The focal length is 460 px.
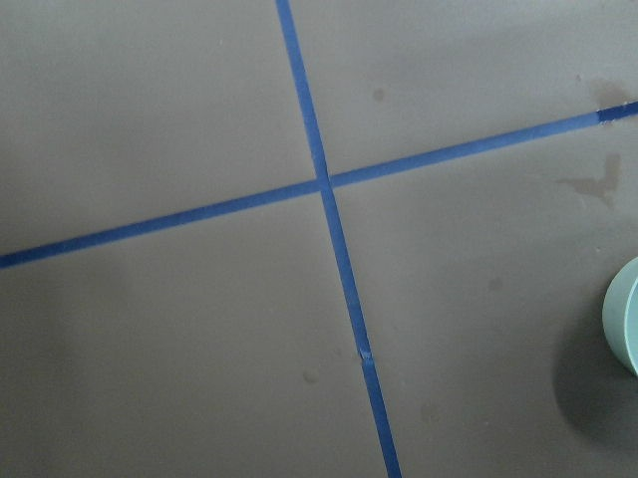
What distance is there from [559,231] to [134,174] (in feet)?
1.060

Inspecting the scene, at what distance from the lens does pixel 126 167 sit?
1.150ft

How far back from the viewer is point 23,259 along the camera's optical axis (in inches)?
13.82

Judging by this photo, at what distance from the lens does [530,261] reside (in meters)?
0.347

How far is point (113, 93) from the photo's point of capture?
0.351 m

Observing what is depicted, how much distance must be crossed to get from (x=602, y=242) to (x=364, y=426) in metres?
0.226

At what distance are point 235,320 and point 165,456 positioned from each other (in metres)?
0.116

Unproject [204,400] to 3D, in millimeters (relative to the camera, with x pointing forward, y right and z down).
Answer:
(350, -86, 120)

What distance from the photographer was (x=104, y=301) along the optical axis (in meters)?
0.351

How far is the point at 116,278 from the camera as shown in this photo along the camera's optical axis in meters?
0.351

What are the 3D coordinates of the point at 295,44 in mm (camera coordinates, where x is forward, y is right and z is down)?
(351, -18, -150)

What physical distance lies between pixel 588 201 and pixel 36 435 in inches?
17.83

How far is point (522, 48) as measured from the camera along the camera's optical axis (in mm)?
347

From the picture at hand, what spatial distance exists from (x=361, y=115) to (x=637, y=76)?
209 millimetres

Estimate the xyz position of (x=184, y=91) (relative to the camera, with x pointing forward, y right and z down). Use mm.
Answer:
(351, -102, -114)

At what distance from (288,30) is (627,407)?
38.4 cm

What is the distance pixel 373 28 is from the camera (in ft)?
1.148

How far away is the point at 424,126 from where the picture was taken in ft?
1.143
